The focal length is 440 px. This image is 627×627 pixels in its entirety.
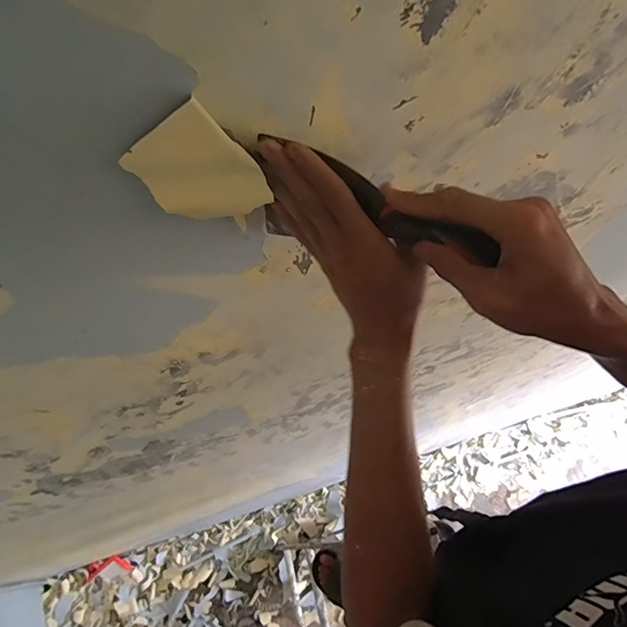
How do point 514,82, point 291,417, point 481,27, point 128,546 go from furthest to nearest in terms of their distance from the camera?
point 128,546 → point 291,417 → point 514,82 → point 481,27

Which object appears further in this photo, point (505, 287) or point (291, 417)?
point (291, 417)

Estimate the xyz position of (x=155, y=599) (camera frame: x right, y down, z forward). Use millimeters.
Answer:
(-733, 1330, 2044)

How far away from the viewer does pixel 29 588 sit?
6.247ft

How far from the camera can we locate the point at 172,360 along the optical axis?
51.3cm

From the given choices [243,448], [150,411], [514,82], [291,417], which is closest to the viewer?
[514,82]

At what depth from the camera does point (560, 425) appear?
2.469 meters

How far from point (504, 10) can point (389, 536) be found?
0.366 m

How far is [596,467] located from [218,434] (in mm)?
2413

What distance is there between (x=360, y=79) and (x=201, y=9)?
0.101 meters

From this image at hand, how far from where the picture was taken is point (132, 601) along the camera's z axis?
2.021 meters

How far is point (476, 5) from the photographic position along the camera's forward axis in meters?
0.252

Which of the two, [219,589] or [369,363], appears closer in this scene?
[369,363]

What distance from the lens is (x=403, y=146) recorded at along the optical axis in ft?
1.087

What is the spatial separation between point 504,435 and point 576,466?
42.6 centimetres

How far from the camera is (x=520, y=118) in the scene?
34.7 centimetres

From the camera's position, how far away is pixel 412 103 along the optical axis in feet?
0.981

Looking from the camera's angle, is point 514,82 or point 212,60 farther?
point 514,82

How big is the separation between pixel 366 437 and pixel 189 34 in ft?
0.969

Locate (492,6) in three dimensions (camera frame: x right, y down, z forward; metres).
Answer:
(0.104, -0.179, 0.256)

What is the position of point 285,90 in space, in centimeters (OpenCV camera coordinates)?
(-1.7, -13.2, 26.1)

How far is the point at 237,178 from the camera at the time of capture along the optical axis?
282mm

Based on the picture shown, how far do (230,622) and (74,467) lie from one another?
5.727 feet
